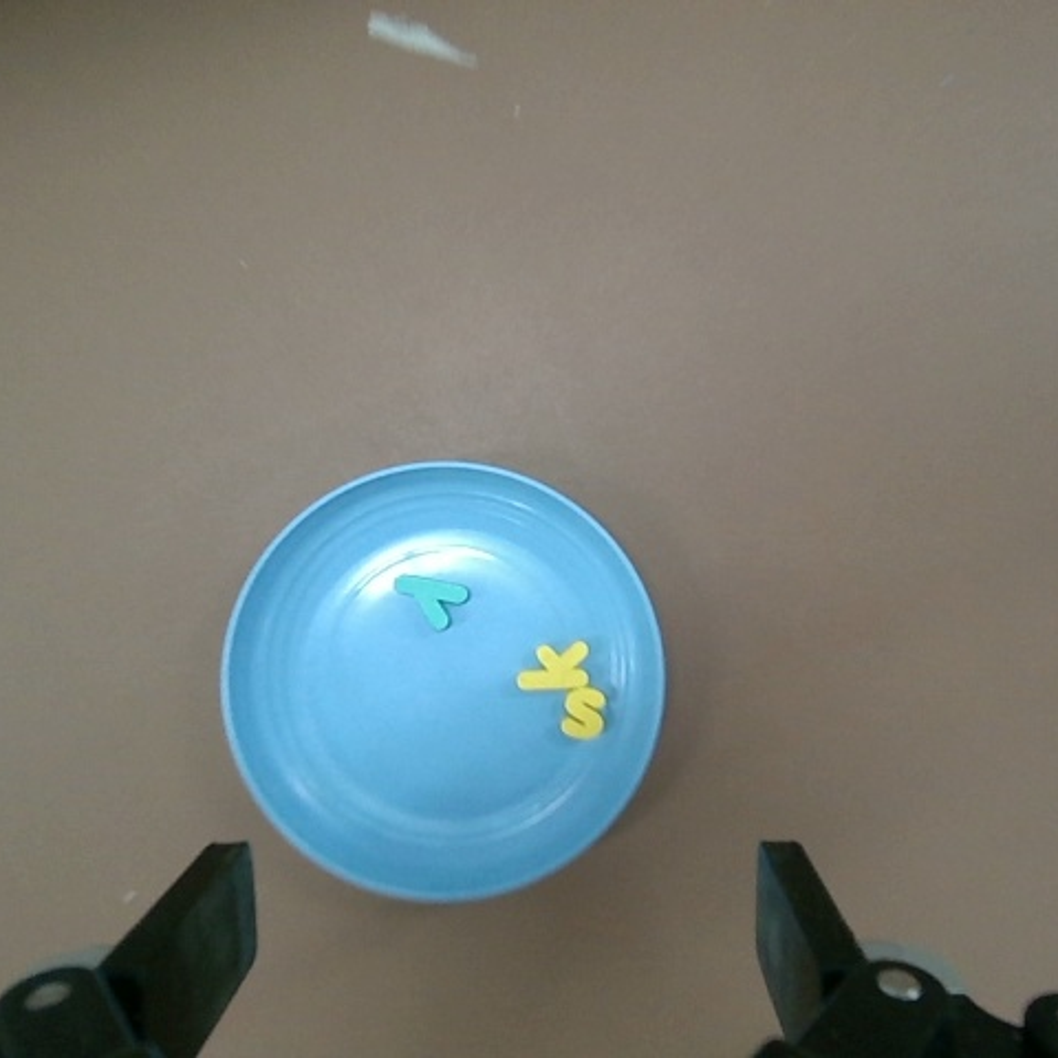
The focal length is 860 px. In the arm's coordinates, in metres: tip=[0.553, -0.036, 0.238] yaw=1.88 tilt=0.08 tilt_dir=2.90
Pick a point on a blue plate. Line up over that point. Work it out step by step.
Blue plate: at (358, 748)
Going straight down, the gripper lands at: (521, 659)
Error right in the picture ~ -0.077 m
Error up in the picture ~ -0.040 m
Picture right, in the arm's axes = (cos(yaw), sin(yaw)) = (cos(1.88), sin(1.88)) = (-0.304, 0.953)
Picture up, in the arm's axes = (-sin(yaw), cos(yaw)) = (-0.953, -0.304)
Move = error right * picture right + error up * picture up = -0.077 * (-0.304, 0.953) + (-0.040) * (-0.953, -0.304) = (0.062, -0.061) m
New position = tip + move = (0.553, -0.036) + (0.062, -0.061) = (0.615, -0.097) m
Distance to move = sqrt(0.062**2 + (-0.061)**2) = 0.087 m
Lined up before moving (within 0.02 m)? 0.087 >= 0.02, so no
